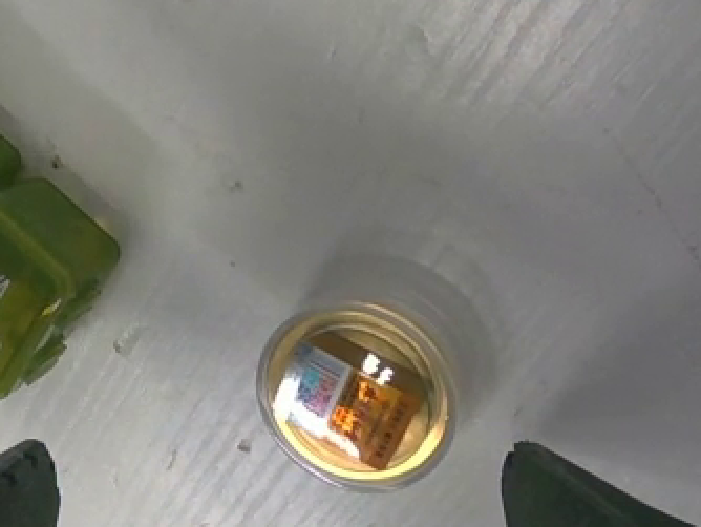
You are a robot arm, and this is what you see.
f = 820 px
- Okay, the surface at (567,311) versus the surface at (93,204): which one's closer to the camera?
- The surface at (567,311).
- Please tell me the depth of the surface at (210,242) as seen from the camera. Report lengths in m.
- 0.168 m.
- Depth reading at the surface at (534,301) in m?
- 0.150 m.
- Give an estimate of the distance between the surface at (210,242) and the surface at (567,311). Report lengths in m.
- 0.071 m.
